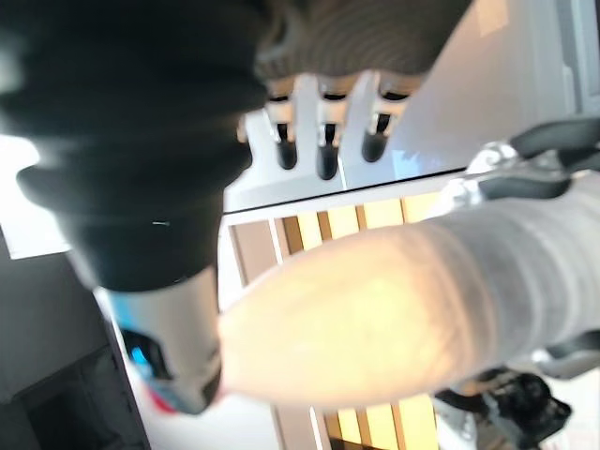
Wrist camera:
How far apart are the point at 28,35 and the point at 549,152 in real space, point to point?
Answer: The point at 28,35 and the point at 549,152 are 18.5 centimetres apart.
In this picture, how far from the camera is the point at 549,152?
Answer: The point at 549,152 has a depth from the camera of 13.8 centimetres.
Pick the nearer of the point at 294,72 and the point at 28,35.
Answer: Of the point at 28,35 and the point at 294,72, the one nearer the lens is the point at 28,35.
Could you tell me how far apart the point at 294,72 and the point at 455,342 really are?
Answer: The segment joining the point at 294,72 and the point at 455,342 has a length of 9.7 centimetres.
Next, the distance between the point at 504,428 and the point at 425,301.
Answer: As the crow flies, the point at 504,428 to the point at 425,301 is 17.7 centimetres.
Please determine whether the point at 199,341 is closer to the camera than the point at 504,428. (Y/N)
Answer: Y.
